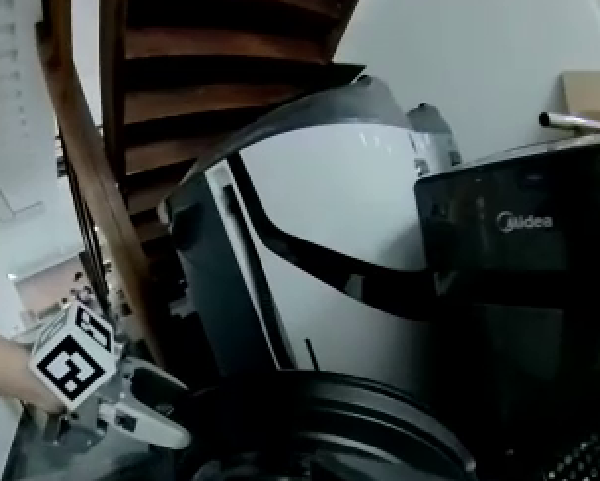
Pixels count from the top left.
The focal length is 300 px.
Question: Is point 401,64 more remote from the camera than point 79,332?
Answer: Yes

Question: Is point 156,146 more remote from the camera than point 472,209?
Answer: Yes

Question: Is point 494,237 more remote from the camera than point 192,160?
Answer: No

